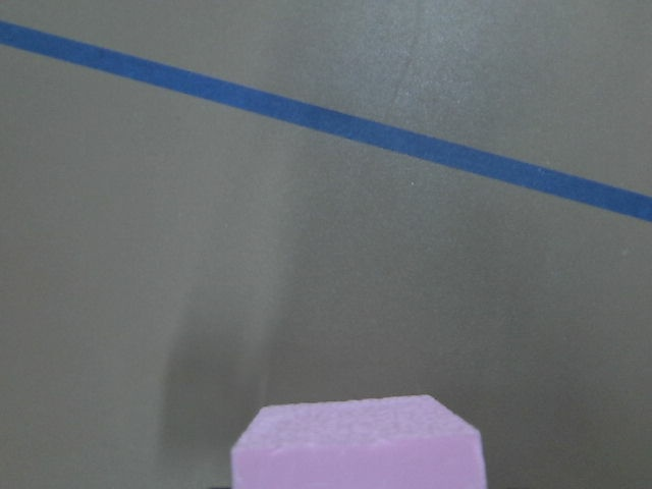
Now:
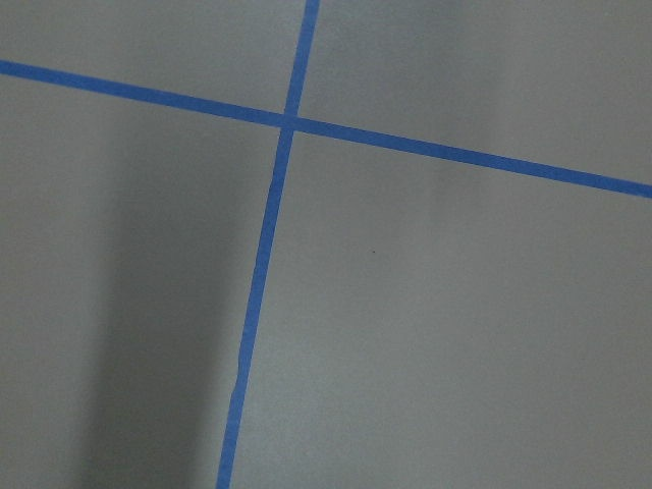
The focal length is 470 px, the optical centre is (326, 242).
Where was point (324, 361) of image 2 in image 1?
out of view
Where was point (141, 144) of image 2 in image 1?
[502, 258]
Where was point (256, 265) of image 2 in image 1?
out of view
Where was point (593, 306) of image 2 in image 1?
out of view
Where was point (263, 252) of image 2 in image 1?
out of view
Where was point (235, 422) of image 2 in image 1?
out of view
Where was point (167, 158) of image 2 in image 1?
[551, 290]
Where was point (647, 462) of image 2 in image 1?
out of view
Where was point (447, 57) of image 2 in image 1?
out of view
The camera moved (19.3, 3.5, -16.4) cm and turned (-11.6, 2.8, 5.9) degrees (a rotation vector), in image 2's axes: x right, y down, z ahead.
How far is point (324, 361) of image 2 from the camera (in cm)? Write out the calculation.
Same point in image 1: out of view, so can't triangulate
Estimated depth: about 35.5 cm
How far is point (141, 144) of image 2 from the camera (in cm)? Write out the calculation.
Same point in image 1: (502, 258)
Lens distortion: small
With the camera's turn undone = (502, 258) rotated by (11.6, -2.8, -5.9) degrees = (475, 146)
Shift in x = 475 - 141 = 334 px
Pixels from centre = 475 - 326 = 149 px
Depth = (focal length * move right - pixels from centre * move ahead) / shift = (470 * 19.3 - 149 * (-16.4)) / 334 = (9071 - (-2443.6)) / 334 = 11514.6 / 334 = 34.5 cm
